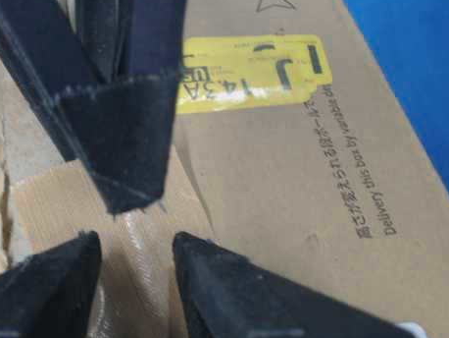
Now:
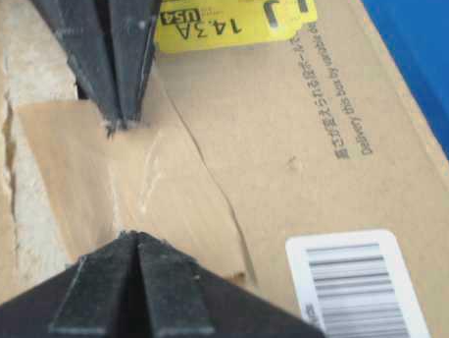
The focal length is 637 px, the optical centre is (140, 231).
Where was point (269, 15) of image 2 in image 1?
[281, 76]
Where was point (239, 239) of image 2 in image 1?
hidden
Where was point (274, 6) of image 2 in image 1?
[286, 66]
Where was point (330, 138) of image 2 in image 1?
[351, 214]
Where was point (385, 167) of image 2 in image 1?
[411, 248]
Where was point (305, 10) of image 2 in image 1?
[319, 71]
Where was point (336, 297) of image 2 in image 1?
out of view
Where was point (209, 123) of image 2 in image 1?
[220, 197]
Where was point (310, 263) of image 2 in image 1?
out of view
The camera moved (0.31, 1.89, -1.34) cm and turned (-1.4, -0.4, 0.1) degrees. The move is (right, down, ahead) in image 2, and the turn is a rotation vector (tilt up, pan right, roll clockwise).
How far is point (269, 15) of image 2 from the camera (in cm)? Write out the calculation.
Same point in image 1: (281, 76)
Lens distortion: small
Without the rotation = (281, 76) rotated by (1.4, 0.4, -0.1) degrees = (286, 59)
Shift in y = 59 - 15 = 44 px
Pixels from centre = 59 - 231 = -172 px
Depth = (focal length · move down - pixels from centre · move ahead) / shift = (637 · 1.89 - (-172) · (-1.34)) / 44 = (1203.93 - 230.48) / 44 = 973.45 / 44 = 22.1 cm
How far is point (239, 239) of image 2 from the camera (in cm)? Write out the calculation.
Same point in image 1: hidden, so can't triangulate
Depth ≈ 17.1 cm
